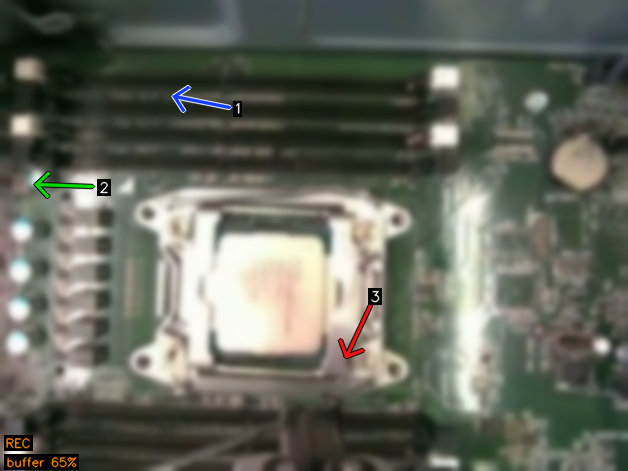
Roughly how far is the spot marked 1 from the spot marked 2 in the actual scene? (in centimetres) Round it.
6 centimeters.
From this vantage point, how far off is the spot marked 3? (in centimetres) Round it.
19 centimeters.
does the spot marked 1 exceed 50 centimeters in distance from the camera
No.
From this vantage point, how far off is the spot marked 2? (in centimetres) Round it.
19 centimeters.
